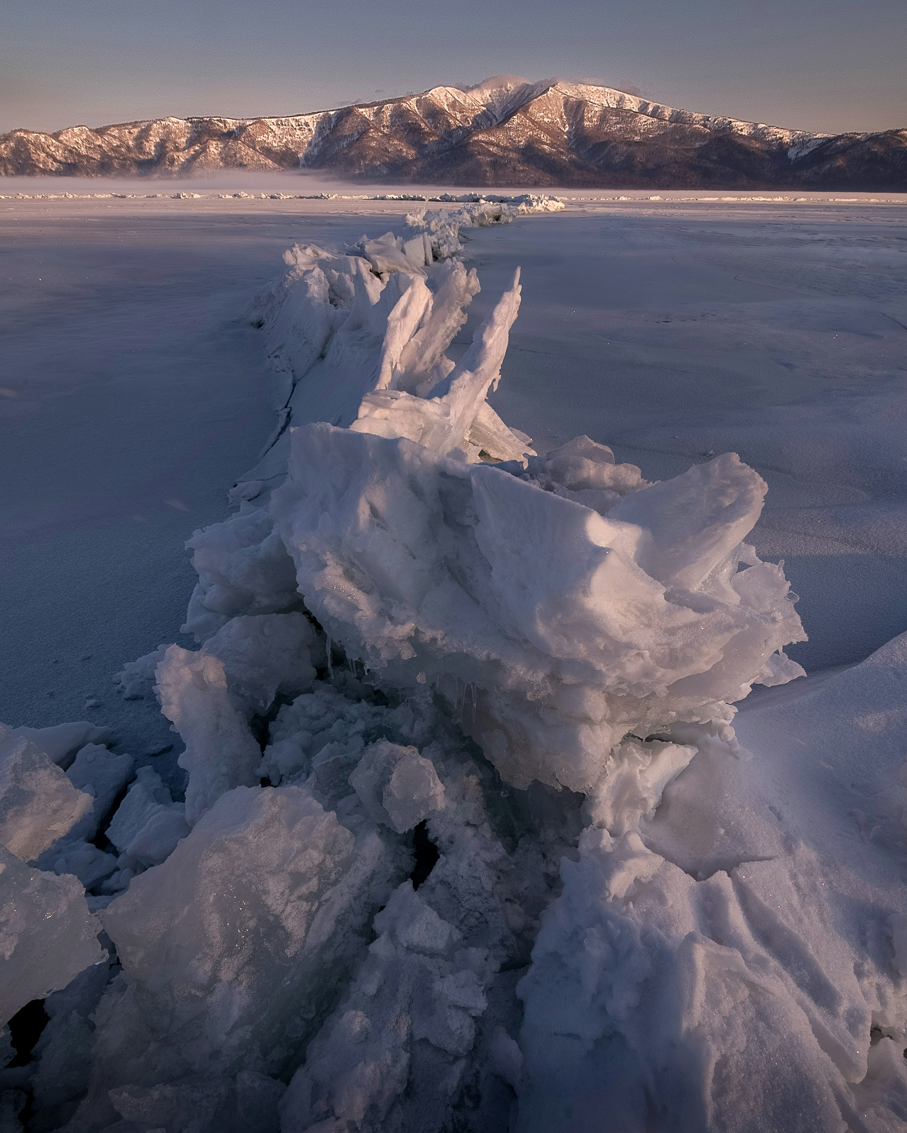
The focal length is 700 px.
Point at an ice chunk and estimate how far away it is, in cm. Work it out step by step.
Location: (534, 593)
Opposite edges: (280, 529), (802, 638)
Size in the image = sqrt((802 - 280)^2 + (638 - 529)^2) = 533 px
True size ≈ 120.0 cm
Depth = focal length * true size / size in the image = 700 * 120.0 / 533 = 157.6 cm
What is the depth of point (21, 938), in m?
1.148
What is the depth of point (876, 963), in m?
1.415
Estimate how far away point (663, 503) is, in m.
1.576
